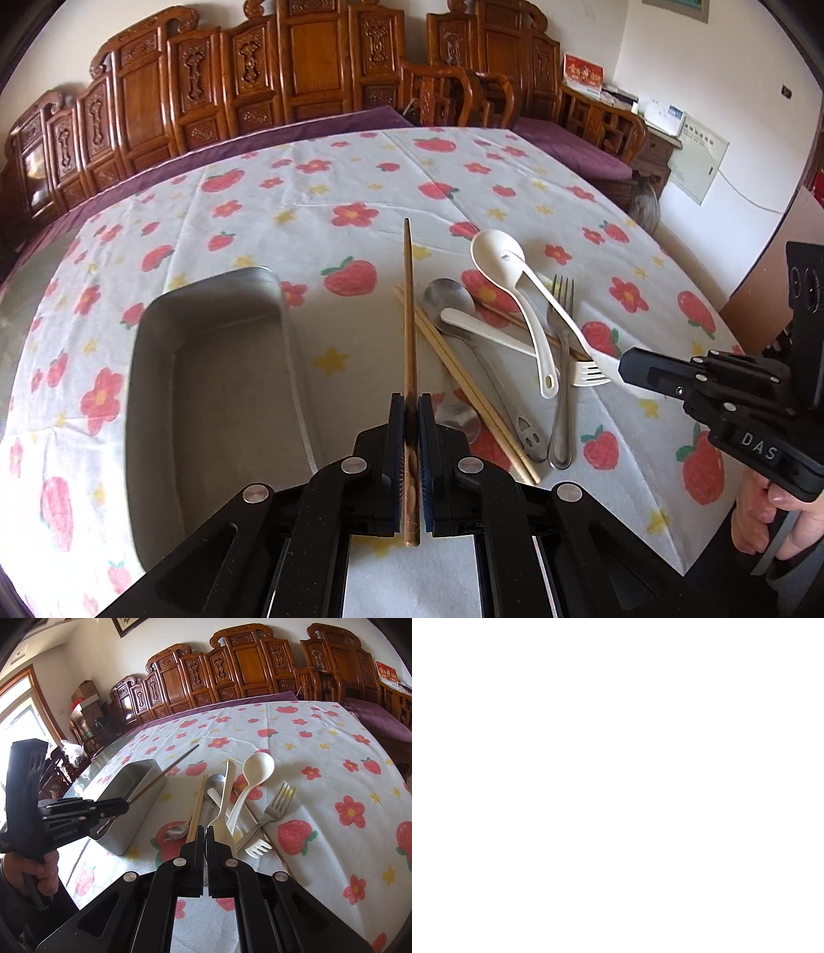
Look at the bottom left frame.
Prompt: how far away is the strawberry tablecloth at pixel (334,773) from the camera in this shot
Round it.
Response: 0.20 meters.

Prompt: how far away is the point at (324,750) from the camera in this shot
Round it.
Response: 0.25 meters.

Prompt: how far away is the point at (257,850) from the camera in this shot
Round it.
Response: 0.17 meters.

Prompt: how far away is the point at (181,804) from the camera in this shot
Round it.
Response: 0.28 meters.

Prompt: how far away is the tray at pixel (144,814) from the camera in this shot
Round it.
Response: 0.28 meters.

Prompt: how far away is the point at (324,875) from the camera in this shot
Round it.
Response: 0.12 meters.

